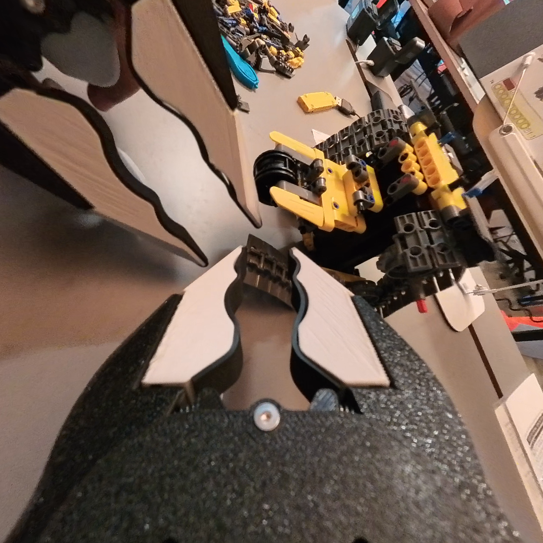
Which lies at the greater depth: the grey table at (164, 147) or the blue lid at (241, 67)?

The more distant is the blue lid.

Kindly provide the distance between the grey table at (164, 147) and point (372, 115).

About 17.2 centimeters, straight-line.

Which is the more distant of point (498, 201) and point (359, 339)?

Point (498, 201), it's more distant.

